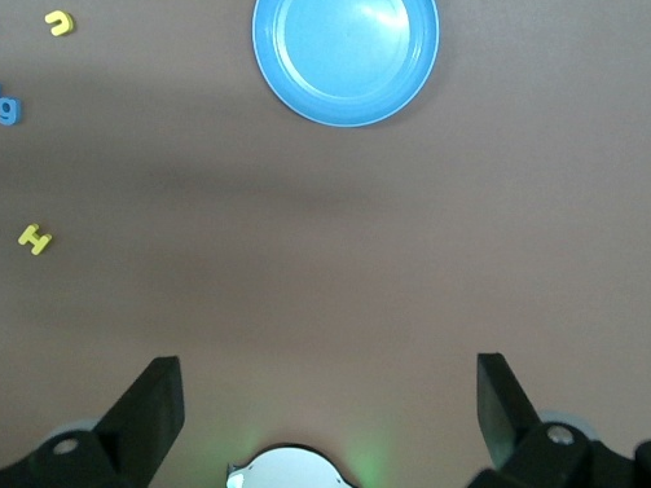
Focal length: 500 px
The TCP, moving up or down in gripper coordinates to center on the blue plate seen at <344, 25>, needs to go 18.1 centimeters up.
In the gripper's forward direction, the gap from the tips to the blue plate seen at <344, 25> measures 40.1 centimeters.
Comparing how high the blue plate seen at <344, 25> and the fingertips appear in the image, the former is higher.
